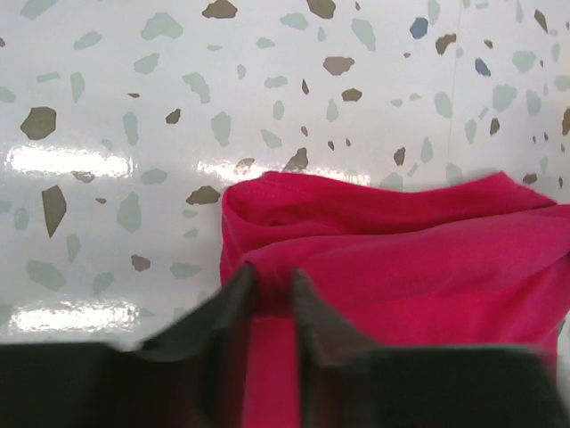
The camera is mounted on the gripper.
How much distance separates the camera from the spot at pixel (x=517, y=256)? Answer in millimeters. Close to 190 mm.
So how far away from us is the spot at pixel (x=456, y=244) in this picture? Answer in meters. It's about 0.183 m away.
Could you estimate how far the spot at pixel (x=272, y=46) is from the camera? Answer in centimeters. Somewhere near 20.7 cm.
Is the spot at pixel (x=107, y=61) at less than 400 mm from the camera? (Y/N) Y.
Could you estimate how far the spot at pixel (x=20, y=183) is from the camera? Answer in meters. That's 0.178 m.
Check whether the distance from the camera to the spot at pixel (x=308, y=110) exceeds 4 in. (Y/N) Y.
